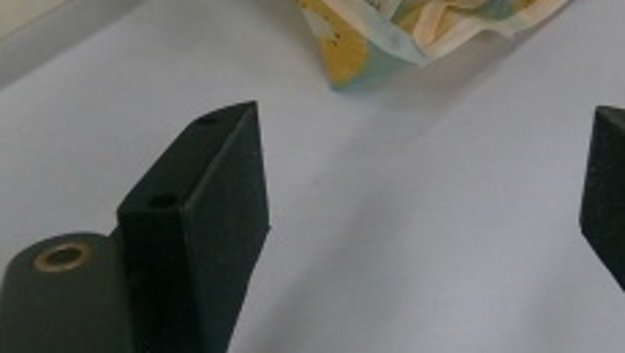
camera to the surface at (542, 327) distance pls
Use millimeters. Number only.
154

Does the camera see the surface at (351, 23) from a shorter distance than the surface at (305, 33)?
Yep

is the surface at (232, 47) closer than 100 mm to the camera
Nope

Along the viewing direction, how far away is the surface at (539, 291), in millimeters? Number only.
159

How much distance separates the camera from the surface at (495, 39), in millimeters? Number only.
205

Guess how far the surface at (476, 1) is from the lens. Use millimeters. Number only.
207

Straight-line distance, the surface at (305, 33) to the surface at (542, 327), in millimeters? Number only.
117

